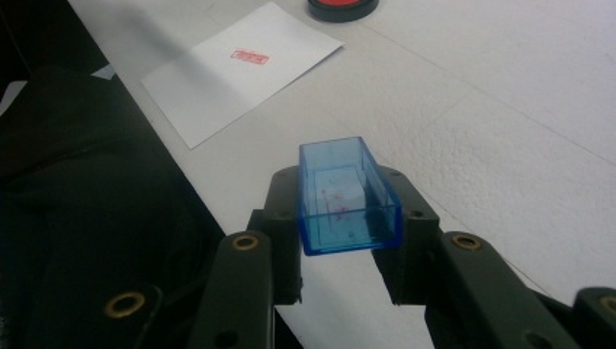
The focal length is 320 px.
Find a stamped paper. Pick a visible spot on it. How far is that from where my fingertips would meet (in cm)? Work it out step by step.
Where the fingertips would meet: pixel (332, 192), depth ≈ 11.2 cm
Stamped paper: pixel (240, 69), depth ≈ 27.3 cm
Forward = object depth − fingertip depth = 27.3 − 11.2 = 16.1 cm
Right of the fingertips ≈ -6.7 cm
Down from the fingertips ≈ -9.7 cm
Distance = √(forward² + right² + down²) = √(16.1² + (-6.7)² + (-9.7)²) = 20.0 cm
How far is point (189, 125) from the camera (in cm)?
24.6
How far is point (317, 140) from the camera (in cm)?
22.1
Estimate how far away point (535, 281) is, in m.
0.156
